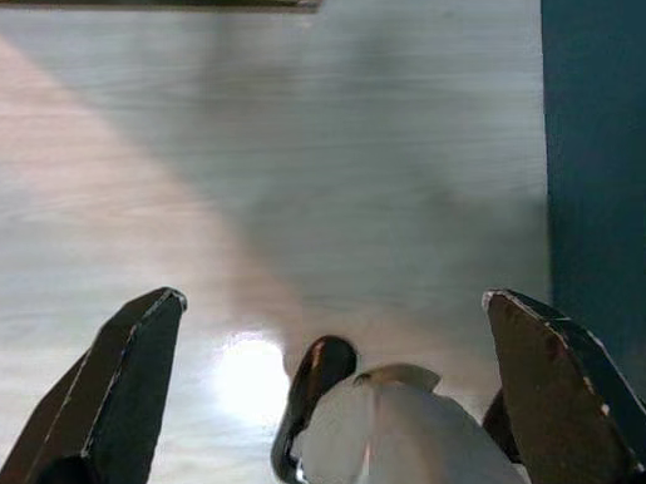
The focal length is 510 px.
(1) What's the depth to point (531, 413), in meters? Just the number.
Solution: 0.09
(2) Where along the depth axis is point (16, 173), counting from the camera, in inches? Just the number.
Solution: 24
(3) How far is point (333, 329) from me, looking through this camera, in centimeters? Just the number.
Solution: 64
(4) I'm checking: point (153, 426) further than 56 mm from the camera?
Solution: Yes.
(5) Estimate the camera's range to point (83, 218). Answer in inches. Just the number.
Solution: 25
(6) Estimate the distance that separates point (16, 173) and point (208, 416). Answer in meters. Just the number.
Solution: 0.39
